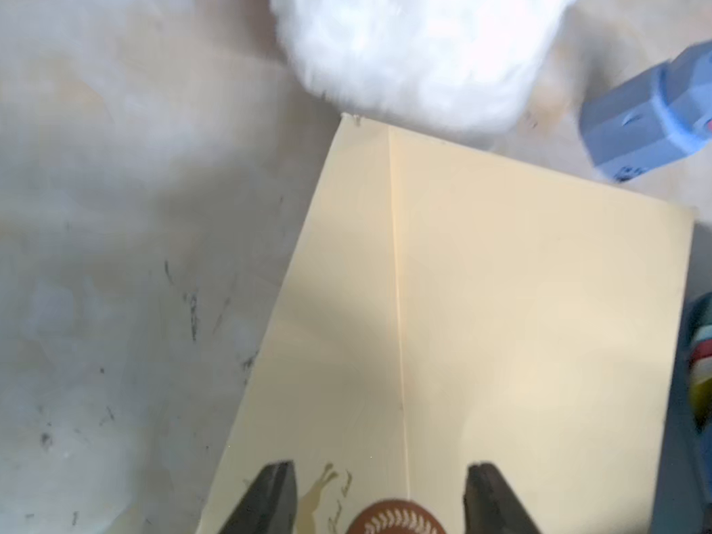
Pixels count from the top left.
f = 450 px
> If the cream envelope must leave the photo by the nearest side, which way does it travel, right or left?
right
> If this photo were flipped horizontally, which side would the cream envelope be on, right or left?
left
